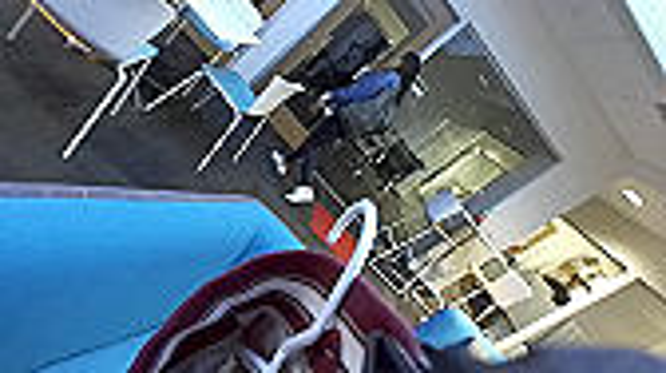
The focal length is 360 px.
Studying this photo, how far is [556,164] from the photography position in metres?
3.11

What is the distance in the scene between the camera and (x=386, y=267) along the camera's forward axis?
345.1 centimetres

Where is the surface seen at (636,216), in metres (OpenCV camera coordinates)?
(3.099, 0.204, 3.552)

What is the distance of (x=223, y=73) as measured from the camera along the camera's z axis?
2179 mm

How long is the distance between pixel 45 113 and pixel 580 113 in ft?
11.85

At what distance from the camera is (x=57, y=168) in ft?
4.43

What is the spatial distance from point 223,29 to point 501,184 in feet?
9.05

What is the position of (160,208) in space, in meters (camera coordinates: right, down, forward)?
(-0.276, 0.020, 0.584)

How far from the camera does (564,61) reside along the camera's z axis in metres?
2.82

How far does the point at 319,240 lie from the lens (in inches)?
107.04

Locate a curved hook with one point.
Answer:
[350, 267]

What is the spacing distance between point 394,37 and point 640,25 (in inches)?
67.14

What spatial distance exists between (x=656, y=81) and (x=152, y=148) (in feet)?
9.97

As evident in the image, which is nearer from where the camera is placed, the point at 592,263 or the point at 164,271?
the point at 164,271

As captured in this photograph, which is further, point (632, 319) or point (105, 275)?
point (632, 319)

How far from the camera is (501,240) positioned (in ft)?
11.13

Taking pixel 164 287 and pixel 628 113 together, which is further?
pixel 628 113

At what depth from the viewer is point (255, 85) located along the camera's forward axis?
11.696 feet
